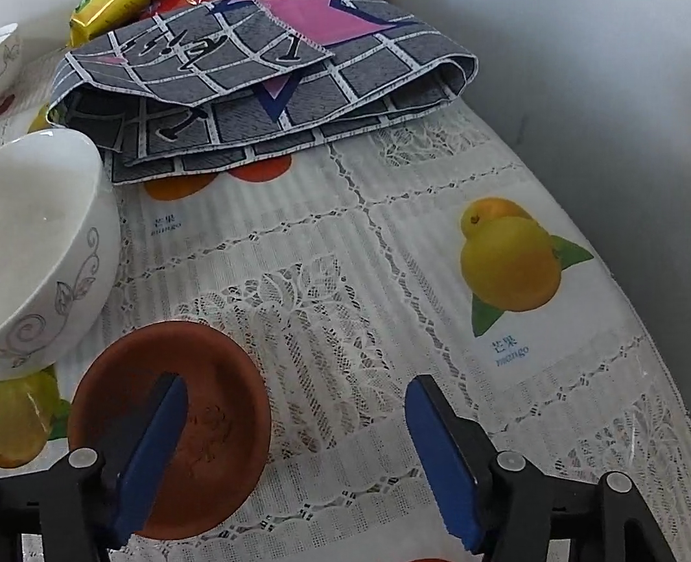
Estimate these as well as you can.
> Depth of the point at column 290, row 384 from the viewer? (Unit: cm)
It's roughly 14.6 centimetres from the lens.
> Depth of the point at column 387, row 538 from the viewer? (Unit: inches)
4.6 inches from the camera.
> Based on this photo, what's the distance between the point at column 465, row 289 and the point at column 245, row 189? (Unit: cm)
Straight line: 11.9 centimetres.
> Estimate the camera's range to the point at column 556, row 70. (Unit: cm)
Roughly 28.6 centimetres.
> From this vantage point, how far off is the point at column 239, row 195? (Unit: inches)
Depth: 7.7 inches.
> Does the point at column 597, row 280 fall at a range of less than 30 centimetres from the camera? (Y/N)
Y
